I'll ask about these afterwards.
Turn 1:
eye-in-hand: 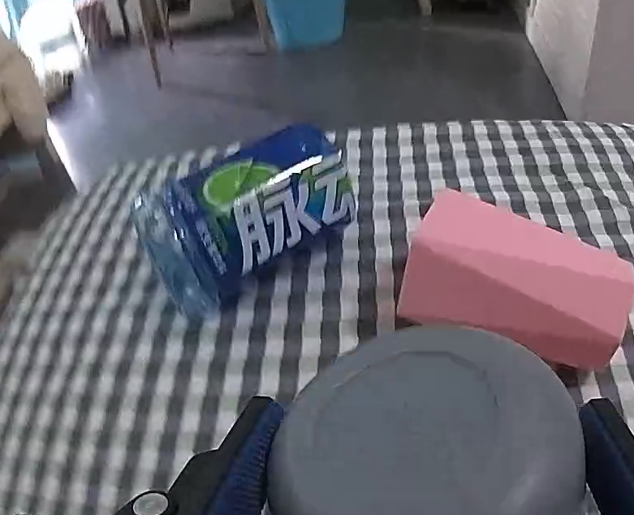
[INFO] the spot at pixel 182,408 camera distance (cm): 23.5
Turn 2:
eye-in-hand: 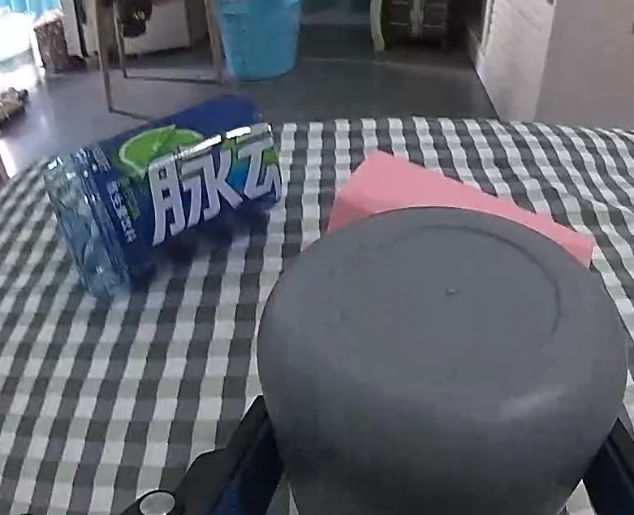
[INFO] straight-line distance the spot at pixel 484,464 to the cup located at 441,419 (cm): 0.9
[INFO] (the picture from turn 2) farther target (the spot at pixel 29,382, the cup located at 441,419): spot at pixel 29,382
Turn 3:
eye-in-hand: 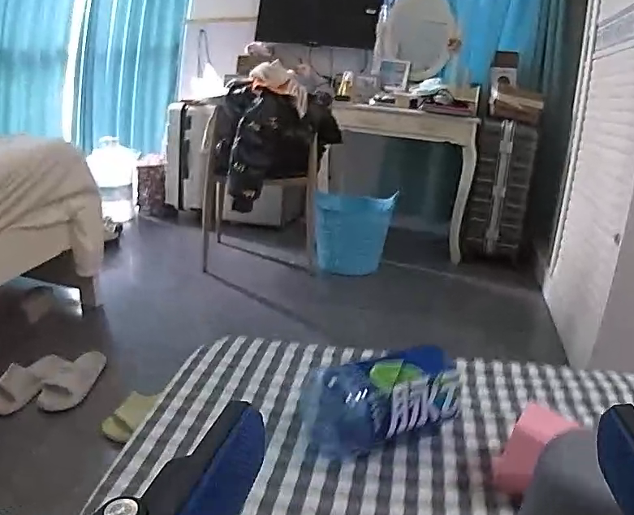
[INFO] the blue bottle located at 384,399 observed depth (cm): 33.6
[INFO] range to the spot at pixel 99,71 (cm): 328.1
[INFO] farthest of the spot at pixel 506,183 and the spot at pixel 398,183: spot at pixel 398,183
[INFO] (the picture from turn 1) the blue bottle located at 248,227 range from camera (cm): 24.6
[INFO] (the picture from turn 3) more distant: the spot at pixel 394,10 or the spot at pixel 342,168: spot at pixel 342,168
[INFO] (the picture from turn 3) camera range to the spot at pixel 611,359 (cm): 119.1
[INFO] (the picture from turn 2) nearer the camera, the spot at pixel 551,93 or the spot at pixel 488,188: spot at pixel 488,188
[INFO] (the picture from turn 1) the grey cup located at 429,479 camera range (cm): 8.1
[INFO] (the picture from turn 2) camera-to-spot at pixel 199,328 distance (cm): 22.0
